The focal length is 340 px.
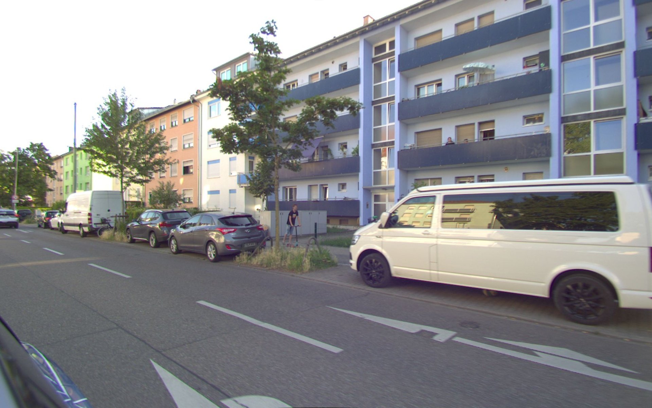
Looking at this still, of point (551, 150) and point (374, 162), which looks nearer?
point (551, 150)

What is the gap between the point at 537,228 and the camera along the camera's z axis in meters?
5.00

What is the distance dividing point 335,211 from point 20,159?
143ft

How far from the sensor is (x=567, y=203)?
486 centimetres

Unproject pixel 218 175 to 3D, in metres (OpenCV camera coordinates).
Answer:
(-9.71, -2.49, 32.15)

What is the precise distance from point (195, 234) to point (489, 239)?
864 centimetres

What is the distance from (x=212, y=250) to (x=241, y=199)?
19.8 meters

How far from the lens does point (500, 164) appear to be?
17072mm

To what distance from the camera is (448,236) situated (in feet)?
19.1

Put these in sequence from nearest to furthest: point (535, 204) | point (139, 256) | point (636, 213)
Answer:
point (636, 213) < point (535, 204) < point (139, 256)

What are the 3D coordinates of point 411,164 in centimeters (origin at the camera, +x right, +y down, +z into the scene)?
(509, -210, 1902)

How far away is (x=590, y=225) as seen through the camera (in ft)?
15.5

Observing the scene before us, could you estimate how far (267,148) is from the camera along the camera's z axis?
9701mm

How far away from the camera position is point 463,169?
59.9 ft

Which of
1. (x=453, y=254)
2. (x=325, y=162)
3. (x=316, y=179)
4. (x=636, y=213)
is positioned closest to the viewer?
(x=636, y=213)

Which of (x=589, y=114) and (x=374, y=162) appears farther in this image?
(x=374, y=162)

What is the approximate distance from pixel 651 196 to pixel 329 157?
19.8m

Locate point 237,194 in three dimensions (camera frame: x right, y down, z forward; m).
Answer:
(-7.37, -0.68, 29.95)

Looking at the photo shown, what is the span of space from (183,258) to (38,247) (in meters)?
7.27

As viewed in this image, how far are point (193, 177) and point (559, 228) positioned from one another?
3475 centimetres

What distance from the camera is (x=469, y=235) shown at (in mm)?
5618

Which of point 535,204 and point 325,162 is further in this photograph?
point 325,162

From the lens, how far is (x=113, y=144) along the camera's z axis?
17.2 metres
